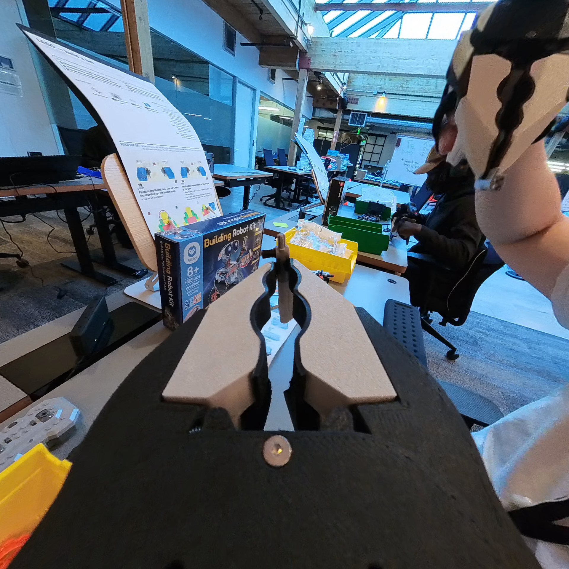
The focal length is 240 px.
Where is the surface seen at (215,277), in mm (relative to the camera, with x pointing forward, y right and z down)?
(559, -163, -17)

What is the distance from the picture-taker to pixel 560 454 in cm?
26.0

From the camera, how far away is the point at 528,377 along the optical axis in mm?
1612

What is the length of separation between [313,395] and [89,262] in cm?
237.9

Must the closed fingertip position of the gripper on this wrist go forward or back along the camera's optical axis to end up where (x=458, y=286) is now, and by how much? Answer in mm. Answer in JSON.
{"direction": "forward", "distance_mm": 1197}

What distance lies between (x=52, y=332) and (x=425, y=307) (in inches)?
65.18

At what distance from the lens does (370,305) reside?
0.760 metres

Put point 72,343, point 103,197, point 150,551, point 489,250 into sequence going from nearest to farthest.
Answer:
point 150,551 → point 72,343 → point 489,250 → point 103,197

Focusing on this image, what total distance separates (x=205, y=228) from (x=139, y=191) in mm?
139

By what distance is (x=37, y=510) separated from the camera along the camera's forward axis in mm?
247

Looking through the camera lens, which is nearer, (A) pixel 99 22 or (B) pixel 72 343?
(B) pixel 72 343

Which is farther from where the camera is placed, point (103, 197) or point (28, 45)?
point (28, 45)

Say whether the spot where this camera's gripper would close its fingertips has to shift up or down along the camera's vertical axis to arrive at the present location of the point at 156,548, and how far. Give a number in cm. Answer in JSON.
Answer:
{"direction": "down", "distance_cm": 5.7}

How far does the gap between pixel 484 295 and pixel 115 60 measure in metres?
5.767

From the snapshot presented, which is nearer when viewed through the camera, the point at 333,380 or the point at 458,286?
the point at 333,380

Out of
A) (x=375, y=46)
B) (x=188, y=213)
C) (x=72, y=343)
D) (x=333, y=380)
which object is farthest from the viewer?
(x=375, y=46)

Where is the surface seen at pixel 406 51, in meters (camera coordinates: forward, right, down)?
(4.845, 2.469, -4.737)

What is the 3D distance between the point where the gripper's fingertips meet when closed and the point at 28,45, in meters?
5.260

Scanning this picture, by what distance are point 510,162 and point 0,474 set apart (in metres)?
0.482

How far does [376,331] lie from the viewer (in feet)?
0.279

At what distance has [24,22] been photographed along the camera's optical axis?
2.927 meters

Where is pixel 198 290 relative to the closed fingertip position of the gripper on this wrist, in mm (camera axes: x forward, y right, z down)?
(370, -187, 28)

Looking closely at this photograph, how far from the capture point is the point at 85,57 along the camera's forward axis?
0.471 metres

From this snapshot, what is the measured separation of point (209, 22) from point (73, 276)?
5.590m

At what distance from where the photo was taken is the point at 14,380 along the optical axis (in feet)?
1.287

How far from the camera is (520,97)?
17.1cm

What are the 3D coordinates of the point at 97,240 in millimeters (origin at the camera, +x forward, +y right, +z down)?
(2509, -1961, -463)
